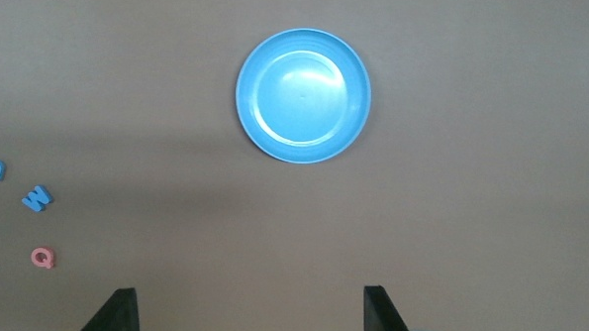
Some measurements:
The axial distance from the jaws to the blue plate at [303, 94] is 43.3 centimetres.
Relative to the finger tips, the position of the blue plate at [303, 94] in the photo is higher.
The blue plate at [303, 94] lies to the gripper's right.
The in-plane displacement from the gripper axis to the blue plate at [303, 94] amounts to 5.4 centimetres to the right and 9.9 centimetres up.
